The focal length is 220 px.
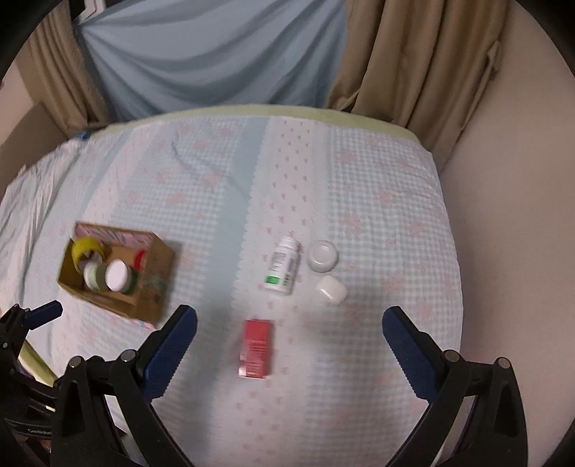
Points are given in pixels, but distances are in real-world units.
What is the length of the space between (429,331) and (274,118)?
2.293 ft

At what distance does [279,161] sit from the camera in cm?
53.6

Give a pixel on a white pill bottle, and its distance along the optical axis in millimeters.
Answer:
(283, 265), 389 millimeters

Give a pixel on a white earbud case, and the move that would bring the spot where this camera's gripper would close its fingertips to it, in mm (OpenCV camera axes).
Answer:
(331, 289), offset (82, 51, 275)

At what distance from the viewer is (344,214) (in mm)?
474

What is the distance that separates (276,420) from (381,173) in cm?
60.3

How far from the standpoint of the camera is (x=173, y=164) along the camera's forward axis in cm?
54.6

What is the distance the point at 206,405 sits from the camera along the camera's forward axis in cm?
31.4

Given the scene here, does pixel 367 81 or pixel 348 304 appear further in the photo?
pixel 367 81

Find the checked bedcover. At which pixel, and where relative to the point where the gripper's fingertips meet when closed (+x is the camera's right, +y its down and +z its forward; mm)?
[377,201], offset (210, -133, 355)

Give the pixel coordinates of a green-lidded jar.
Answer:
(94,276)

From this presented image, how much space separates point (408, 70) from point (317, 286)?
2.285 feet

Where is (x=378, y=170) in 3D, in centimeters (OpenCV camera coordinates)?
(23.7, -18.6, 52.1)

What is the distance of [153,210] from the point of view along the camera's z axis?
48.7 cm

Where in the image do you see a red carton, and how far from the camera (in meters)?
(256, 348), 0.337 meters

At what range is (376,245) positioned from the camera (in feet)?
1.454

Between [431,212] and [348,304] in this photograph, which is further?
[431,212]

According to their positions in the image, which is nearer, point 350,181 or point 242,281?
point 242,281

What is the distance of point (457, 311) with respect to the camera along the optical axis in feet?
1.218

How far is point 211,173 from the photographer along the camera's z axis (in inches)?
20.75

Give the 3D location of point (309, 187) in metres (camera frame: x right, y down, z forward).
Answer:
(0.051, -0.128, 0.502)

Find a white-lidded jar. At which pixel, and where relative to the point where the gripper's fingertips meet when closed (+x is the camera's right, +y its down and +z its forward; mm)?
(117, 274), offset (-361, 32, 235)

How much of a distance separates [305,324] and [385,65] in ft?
2.376
